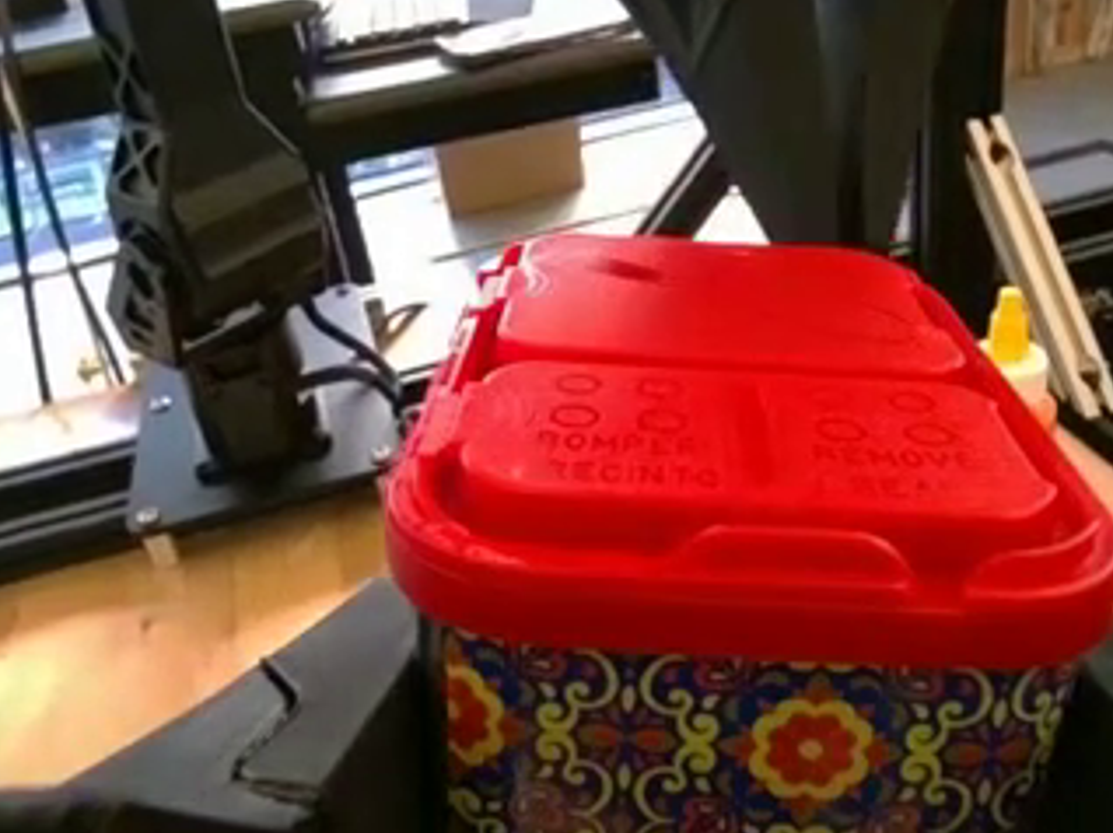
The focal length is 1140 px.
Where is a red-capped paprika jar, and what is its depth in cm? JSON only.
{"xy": [757, 544], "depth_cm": 6.7}
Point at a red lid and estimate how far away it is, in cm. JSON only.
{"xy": [733, 467], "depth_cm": 7.1}
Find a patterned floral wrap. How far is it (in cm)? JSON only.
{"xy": [670, 768], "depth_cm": 7.1}
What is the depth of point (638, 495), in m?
0.068
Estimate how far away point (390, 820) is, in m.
0.069
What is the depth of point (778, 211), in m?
0.149
